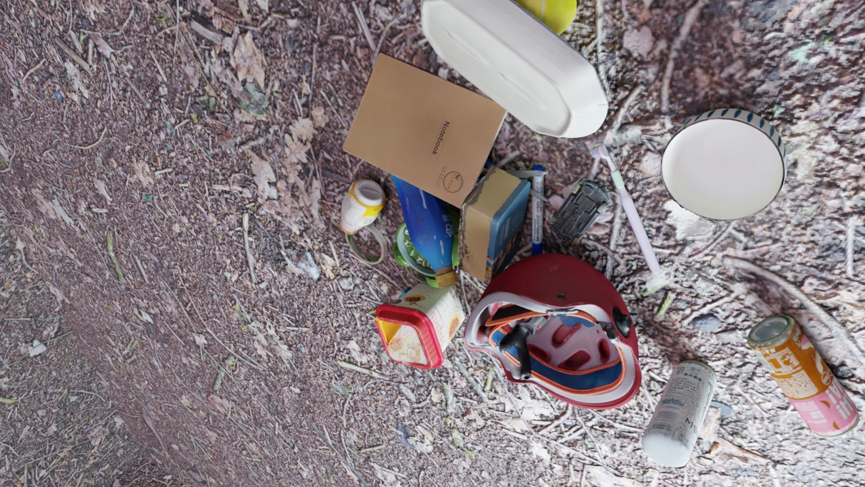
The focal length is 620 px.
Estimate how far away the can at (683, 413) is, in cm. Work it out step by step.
Opposite edges: (699, 361), (660, 465)
Physical size ≈ 14.5 cm
Apparent size = √((699 − 660)² + (465 − 361)²) = 111 px
Depth = focal length × physical size / apparent size = 620 × 14.5 / 111 = 81.0 cm
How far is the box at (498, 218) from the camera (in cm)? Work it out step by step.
Opposite edges: (503, 170), (479, 280)
Physical size ≈ 15.3 cm
Apparent size = √((503 − 479)² + (280 − 170)²) = 113 px
Depth = focal length × physical size / apparent size = 620 × 15.3 / 113 = 83.9 cm
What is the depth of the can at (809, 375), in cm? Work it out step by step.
Opposite edges: (763, 319), (843, 433)
Physical size ≈ 16.4 cm
Apparent size = √((843 − 763)² + (433 − 319)²) = 139 px
Depth = focal length × physical size / apparent size = 620 × 16.4 / 139 = 73.2 cm
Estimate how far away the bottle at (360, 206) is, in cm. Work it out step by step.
Opposite edges: (375, 181), (346, 233)
Physical size ≈ 9.9 cm
Apparent size = √((375 − 346)² + (233 − 181)²) = 60 px
Depth = focal length × physical size / apparent size = 620 × 9.9 / 60 = 102.3 cm
